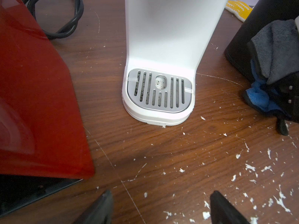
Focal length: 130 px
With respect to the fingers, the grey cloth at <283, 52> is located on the right.
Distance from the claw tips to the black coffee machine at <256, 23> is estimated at 317 millimeters.
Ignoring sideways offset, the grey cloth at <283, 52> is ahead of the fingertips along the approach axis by 148 millimeters.
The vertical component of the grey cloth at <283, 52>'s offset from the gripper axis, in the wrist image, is 85 millimeters up.
